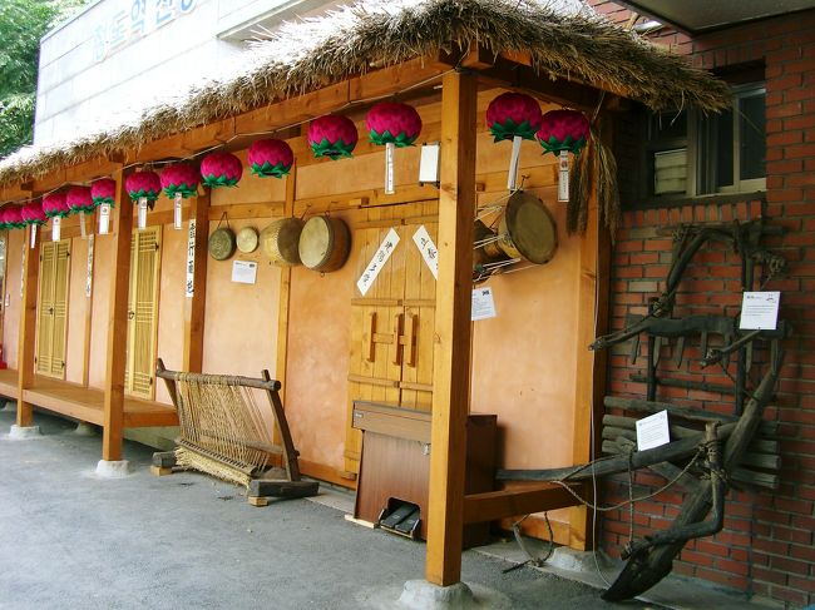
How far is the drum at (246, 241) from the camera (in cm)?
790.7
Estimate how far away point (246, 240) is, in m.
7.877
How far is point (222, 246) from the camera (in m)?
7.808
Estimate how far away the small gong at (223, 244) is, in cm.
785.0
